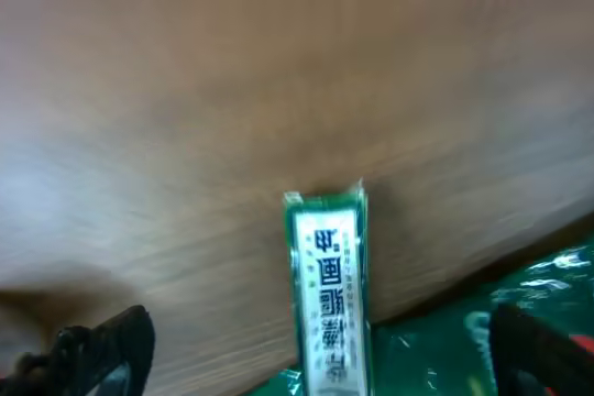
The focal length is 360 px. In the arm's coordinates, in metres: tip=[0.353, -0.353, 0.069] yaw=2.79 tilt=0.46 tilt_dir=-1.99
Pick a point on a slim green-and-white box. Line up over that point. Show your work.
Slim green-and-white box: at (325, 274)
Going straight down, the gripper lands at: (316, 288)
Gap right in the picture ≈ 0.003 m
Gap up in the picture ≈ 0.005 m
Picture right, in the arm's axes = (cos(yaw), sin(yaw)) = (cos(2.79), sin(2.79)) = (-0.939, 0.344)
Picture up, in the arm's axes = (-sin(yaw), cos(yaw)) = (-0.344, -0.939)
Move = gap right · picture right + gap up · picture up = 0.003 · (-0.939, 0.344) + 0.005 · (-0.344, -0.939) = (-0.005, -0.004) m
Target = tip + move = (0.353, -0.353) + (-0.005, -0.004) = (0.348, -0.357) m
Distance to move = √((-0.005)² + (-0.004)²) = 0.006 m
Lined up already (within 0.02 m)? 0.006 < 0.02, so yes
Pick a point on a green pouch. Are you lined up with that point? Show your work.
Green pouch: at (586, 297)
Going straight down, the gripper lands at: (316, 288)
Gap right in the picture ≈ 0.129 m
Gap up in the picture ≈ -0.012 m
Picture right, in the arm's axes = (cos(yaw), sin(yaw)) = (cos(2.79), sin(2.79)) = (-0.939, 0.344)
Picture up, in the arm's axes = (-sin(yaw), cos(yaw)) = (-0.344, -0.939)
Move = gap right · picture right + gap up · picture up = 0.129 · (-0.939, 0.344) + (-0.012) · (-0.344, -0.939) = (-0.117, 0.056) m
Target = tip + move = (0.353, -0.353) + (-0.117, 0.056) = (0.236, -0.297) m
Distance to move = √((-0.117)² + 0.056²) = 0.130 m
Lined up (within 0.02 m)? 0.130 ≥ 0.02, so no
